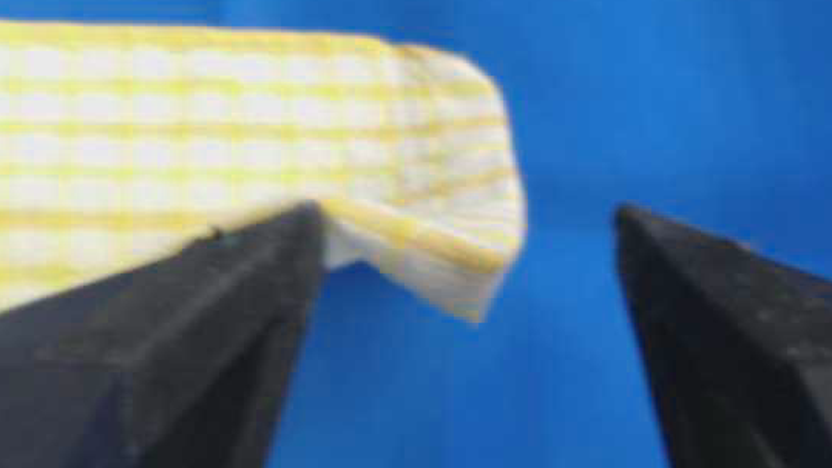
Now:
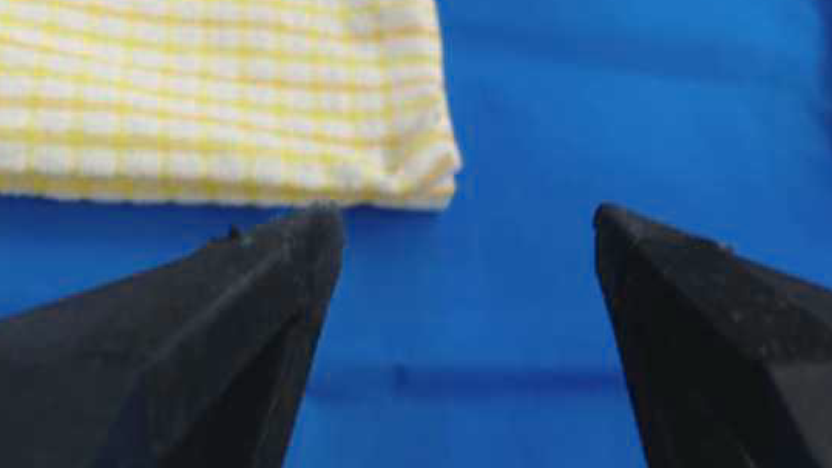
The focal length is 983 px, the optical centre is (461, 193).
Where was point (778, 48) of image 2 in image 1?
out of view
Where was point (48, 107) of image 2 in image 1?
out of view
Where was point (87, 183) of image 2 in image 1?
out of view
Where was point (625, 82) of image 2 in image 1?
hidden
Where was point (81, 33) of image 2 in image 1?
out of view
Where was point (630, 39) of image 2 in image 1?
[769, 198]
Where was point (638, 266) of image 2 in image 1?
on the gripper
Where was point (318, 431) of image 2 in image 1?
out of view
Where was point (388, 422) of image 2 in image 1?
out of view
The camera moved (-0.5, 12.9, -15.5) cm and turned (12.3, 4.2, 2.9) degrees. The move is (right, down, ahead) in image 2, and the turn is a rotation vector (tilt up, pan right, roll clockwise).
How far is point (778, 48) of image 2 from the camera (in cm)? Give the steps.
Match in image 1: out of view, so can't triangulate
Depth ~ 46.7 cm
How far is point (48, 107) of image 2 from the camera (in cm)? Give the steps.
Match in image 1: out of view, so can't triangulate
Depth ~ 31.5 cm
